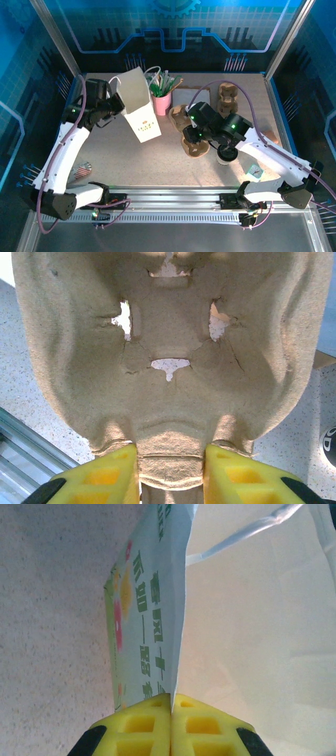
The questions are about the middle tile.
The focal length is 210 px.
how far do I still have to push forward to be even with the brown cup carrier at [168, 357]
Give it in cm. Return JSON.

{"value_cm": 4}

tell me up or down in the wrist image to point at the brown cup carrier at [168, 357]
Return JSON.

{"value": "up"}

